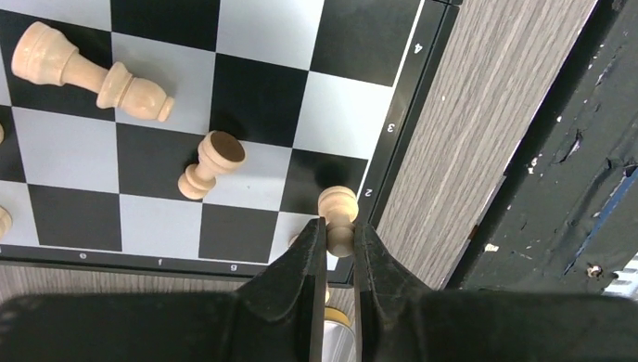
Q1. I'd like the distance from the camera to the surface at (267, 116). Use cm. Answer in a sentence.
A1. The surface at (267, 116) has a depth from the camera of 15.0 cm.

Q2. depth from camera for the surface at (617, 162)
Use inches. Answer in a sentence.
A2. In camera coordinates, the surface at (617, 162) has a depth of 7.7 in.

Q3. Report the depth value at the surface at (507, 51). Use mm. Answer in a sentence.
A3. The camera sees the surface at (507, 51) at a depth of 159 mm.

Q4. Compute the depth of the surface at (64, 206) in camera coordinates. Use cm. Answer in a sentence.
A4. From the viewpoint of this photo, the surface at (64, 206) is 16.4 cm away.

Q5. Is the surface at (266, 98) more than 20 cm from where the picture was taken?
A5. no

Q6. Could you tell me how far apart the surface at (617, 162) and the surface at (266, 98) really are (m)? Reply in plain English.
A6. Straight-line distance, the surface at (617, 162) to the surface at (266, 98): 0.180 m.

